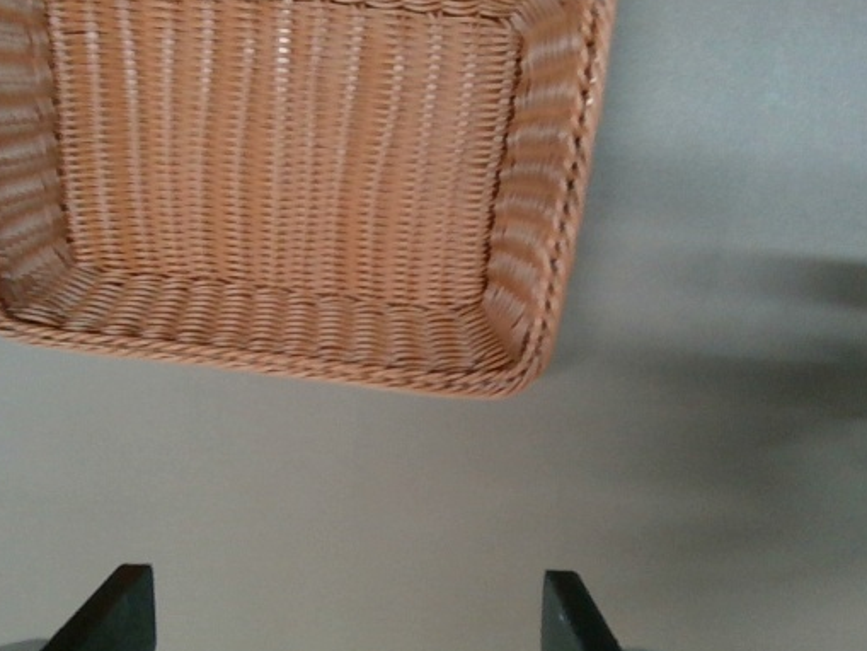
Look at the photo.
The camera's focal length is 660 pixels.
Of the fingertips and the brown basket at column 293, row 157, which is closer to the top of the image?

The brown basket at column 293, row 157.

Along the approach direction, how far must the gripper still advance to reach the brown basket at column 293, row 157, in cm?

Approx. 25.7 centimeters.

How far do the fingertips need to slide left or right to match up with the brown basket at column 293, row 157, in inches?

Left by 2.0 inches.

